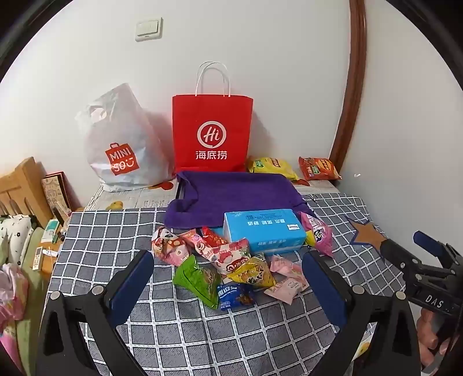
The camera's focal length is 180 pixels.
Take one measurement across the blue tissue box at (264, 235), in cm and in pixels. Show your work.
True size: about 9.1 cm
Edges: (263, 210), (266, 254)
Size in pixels = sqrt((266 - 263)^2 + (254 - 210)^2) = 44 px
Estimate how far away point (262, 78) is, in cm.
49.8
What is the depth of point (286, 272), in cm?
29.7
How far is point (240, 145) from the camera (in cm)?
52.7
